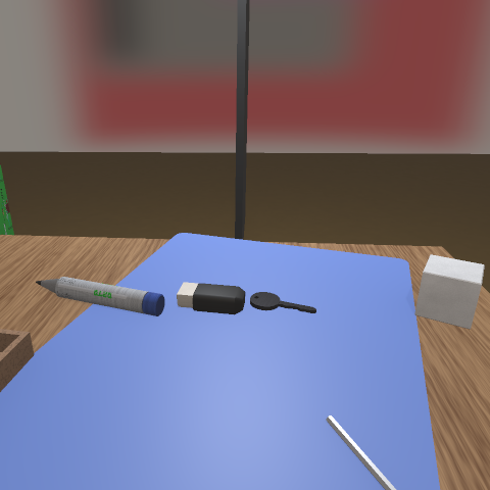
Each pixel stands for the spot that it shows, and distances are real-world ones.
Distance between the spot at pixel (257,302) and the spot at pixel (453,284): 148 millimeters
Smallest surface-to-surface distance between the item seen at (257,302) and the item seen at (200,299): 5 millimeters
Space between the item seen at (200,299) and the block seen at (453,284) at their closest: 135 millimeters
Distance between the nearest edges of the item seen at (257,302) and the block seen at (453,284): 77 millimeters
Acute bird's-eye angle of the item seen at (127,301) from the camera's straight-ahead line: 74 deg
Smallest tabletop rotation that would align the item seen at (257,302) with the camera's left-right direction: 29 deg
